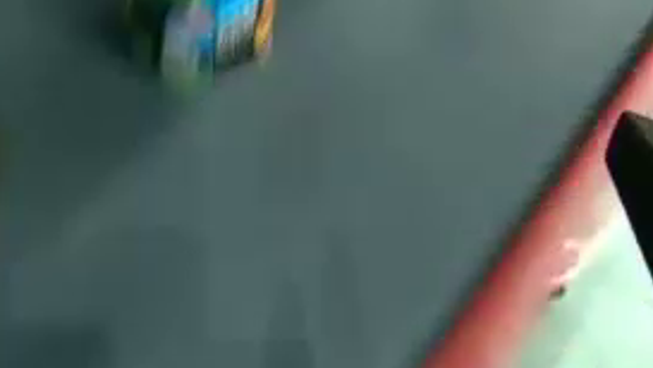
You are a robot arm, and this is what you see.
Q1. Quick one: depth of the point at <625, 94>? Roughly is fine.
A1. 0.38 m.

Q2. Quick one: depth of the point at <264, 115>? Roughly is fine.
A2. 0.34 m.

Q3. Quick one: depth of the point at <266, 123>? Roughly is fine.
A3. 0.34 m.

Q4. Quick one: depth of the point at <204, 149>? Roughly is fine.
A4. 0.33 m.

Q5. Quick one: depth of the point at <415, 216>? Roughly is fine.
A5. 0.32 m.

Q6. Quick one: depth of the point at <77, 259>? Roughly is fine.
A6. 0.30 m.

